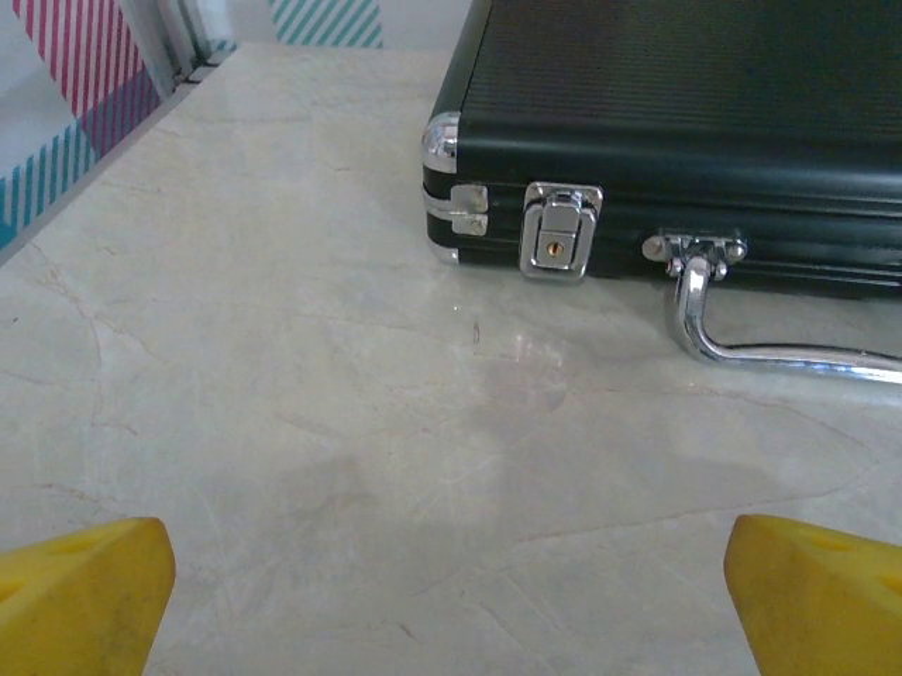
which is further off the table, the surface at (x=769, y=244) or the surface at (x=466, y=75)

The surface at (x=466, y=75).

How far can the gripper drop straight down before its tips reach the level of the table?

6.9 cm.

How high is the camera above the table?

16.2 cm.

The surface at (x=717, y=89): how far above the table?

6.6 cm.

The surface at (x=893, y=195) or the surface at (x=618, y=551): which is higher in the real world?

The surface at (x=893, y=195).

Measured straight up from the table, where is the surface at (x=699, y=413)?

0.0 cm.

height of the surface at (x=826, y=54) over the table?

6.6 cm.

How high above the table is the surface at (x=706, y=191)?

5.1 cm.

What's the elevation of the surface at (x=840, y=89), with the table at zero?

6.6 cm.

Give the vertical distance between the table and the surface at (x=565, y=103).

6.6 cm.

